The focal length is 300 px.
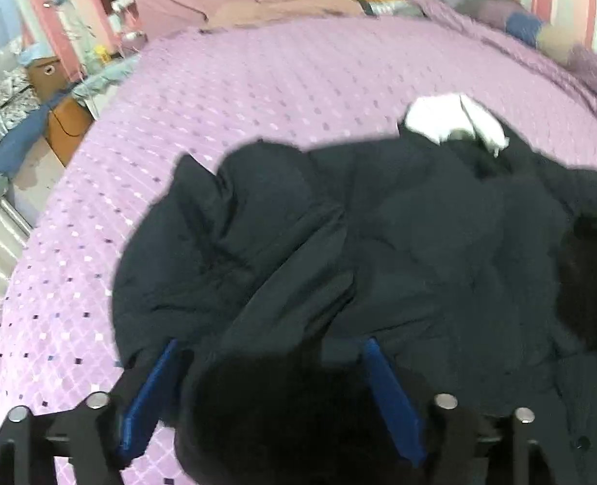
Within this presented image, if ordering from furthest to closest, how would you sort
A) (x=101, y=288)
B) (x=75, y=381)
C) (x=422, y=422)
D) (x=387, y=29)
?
(x=387, y=29) > (x=101, y=288) > (x=75, y=381) > (x=422, y=422)

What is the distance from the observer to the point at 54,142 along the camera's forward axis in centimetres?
111.8

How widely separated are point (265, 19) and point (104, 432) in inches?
52.94

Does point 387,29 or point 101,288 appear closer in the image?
point 101,288

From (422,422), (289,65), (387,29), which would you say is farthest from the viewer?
(387,29)

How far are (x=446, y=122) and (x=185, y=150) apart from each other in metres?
0.386

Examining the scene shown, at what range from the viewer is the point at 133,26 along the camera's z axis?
113.3 cm

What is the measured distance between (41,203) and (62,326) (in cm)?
124.6

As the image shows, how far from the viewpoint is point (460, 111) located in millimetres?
358

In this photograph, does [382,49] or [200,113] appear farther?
[382,49]

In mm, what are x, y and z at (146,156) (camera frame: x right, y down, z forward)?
(-250, -149, 444)

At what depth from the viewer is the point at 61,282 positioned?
0.985 feet

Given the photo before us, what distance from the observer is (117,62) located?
121.7 centimetres

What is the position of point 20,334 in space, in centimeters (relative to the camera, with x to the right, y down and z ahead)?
(-37.7, 11.9, 26.2)

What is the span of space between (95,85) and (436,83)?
1.535 m

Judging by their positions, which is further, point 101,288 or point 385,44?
point 385,44

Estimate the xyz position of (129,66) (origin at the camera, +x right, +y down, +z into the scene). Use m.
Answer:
(-0.808, -0.904, 1.132)

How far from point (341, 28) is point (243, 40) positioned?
0.329 meters

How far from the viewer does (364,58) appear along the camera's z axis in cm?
61.2

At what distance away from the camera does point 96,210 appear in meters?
0.376

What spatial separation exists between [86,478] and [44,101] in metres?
1.855

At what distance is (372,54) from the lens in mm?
632

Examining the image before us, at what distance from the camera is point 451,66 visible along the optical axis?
1.903 ft
